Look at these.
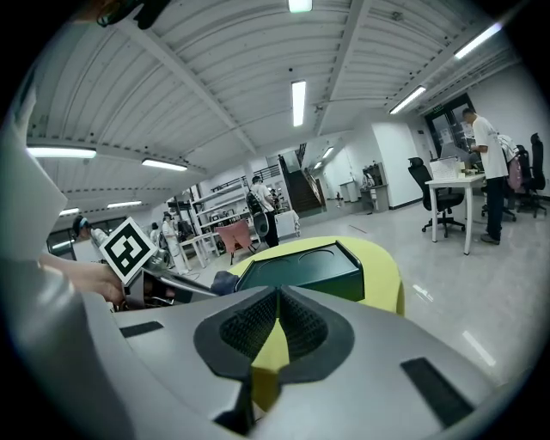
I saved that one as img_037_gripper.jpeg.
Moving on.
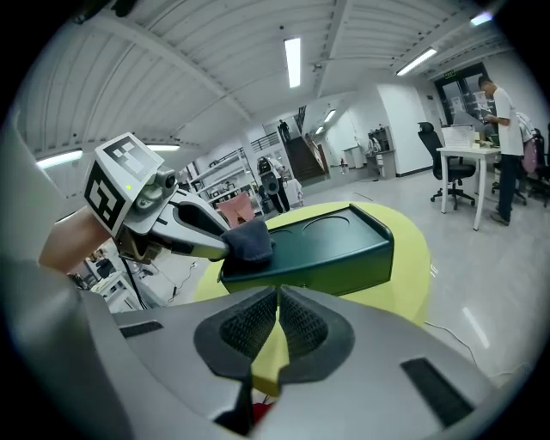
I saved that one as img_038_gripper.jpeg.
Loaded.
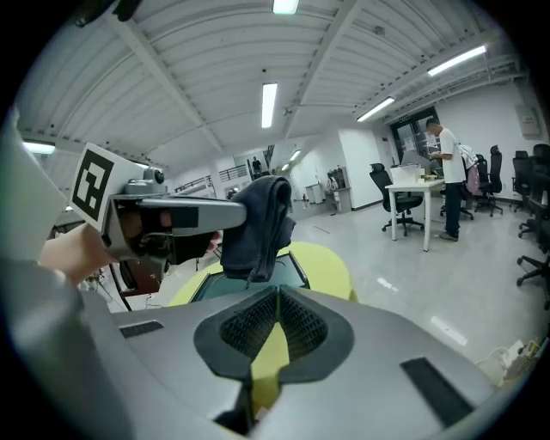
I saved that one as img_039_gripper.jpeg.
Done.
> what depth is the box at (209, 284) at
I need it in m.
0.29
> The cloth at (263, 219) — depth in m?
0.13
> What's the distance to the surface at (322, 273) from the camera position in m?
0.35
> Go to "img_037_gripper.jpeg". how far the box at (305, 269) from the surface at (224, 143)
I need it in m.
3.77
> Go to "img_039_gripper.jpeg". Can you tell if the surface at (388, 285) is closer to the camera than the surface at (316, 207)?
Yep
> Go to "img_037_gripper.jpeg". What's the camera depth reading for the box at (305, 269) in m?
0.26
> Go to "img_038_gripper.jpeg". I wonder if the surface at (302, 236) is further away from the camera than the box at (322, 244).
Yep
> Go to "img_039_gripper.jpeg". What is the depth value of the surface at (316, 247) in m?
0.51
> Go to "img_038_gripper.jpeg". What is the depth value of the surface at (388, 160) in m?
2.49
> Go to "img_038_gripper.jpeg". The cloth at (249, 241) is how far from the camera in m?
0.18
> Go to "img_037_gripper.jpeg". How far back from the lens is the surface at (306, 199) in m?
4.70
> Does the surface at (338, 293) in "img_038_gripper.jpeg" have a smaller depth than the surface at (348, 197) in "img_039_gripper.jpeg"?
Yep
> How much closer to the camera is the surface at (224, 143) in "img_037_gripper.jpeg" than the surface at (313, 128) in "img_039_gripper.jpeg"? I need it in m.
0.62
